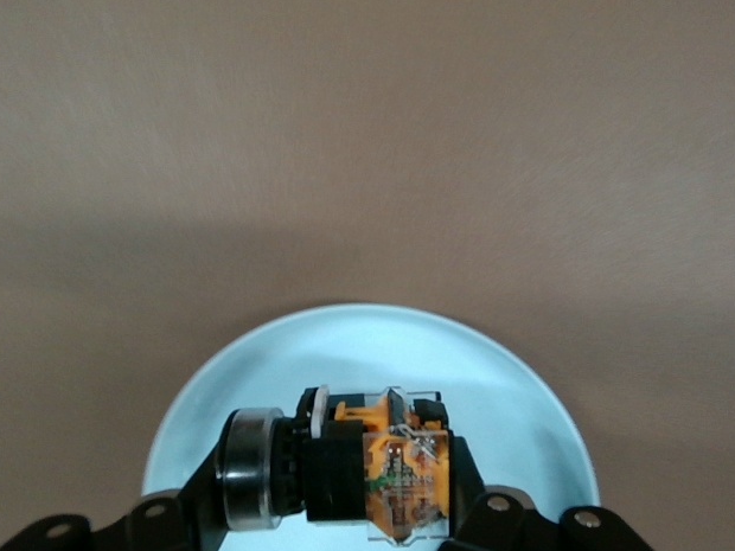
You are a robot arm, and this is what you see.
Input: What's farther from the viewpoint: the orange switch at (398, 474) or the light blue plate at (381, 343)?
Output: The light blue plate.
Input: Estimate depth: pixel (108, 52). Roughly is fine.
Output: About 192 mm.
Input: Depth estimate for pixel (342, 517), please. Roughly is fine.
Output: About 126 mm.
Input: Compare pixel (545, 399) with pixel (406, 466): which one is closer to the camera?
Output: Pixel (406, 466).
Input: Q: distance between the light blue plate at (381, 343) and the orange switch at (398, 474)? Roughly is fine.
Output: About 69 mm.
Input: How far away from the viewer does pixel (573, 17) sit? Roughly is fine.
Output: About 179 mm.
